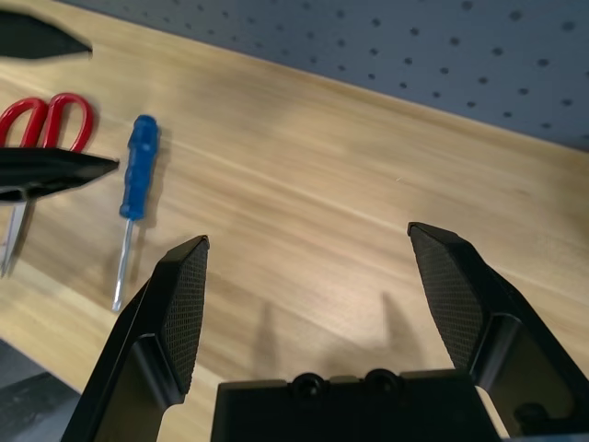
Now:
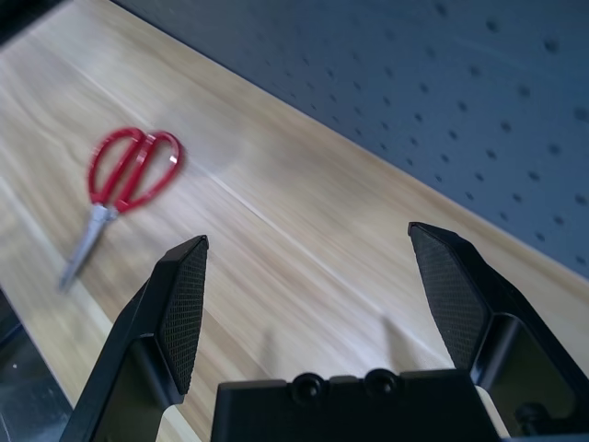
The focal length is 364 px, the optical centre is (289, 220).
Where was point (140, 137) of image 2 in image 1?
[41, 106]
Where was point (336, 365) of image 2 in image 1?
[289, 256]
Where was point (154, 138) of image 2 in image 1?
[54, 102]
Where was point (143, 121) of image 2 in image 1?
[40, 89]
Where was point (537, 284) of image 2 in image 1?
[444, 139]
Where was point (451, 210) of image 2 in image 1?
[360, 97]
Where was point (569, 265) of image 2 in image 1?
[466, 116]
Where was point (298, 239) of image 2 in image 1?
[228, 159]
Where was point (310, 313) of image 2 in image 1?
[255, 220]
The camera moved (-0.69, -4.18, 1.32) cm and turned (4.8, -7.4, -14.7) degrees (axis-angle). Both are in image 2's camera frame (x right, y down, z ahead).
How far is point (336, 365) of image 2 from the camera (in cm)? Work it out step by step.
Match in image 1: (289, 256)
Lens distortion: small
Corrected for the turn = (289, 256) rotated by (-4.8, 7.4, 14.7) degrees = (323, 292)
Parallax in y = 292 − 365 = -73 px
Pixels from centre = 292 − 220 = 72 px
Depth = (focal length × move down − pixels from centre × move ahead) / parallax = (364 × (-4.18) − 72 × 1.32) / (-73) = (-1521.52 − 95.04) / (-73) = -1616.56 / (-73) = 22.1 cm
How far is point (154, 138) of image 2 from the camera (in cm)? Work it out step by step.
Match in image 1: (54, 102)
Lens distortion: small
Corrected for the turn = (54, 102) rotated by (-4.8, 7.4, 14.7) degrees = (150, 96)
Parallax in y = 96 − 138 = -42 px
Pixels from centre = 96 − 220 = -124 px
Depth = (focal length × move down − pixels from centre × move ahead) / parallax = (364 × (-4.18) − (-124) × 1.32) / (-42) = (-1521.52 − (-163.68)) / (-42) = -1357.84 / (-42) = 32.3 cm
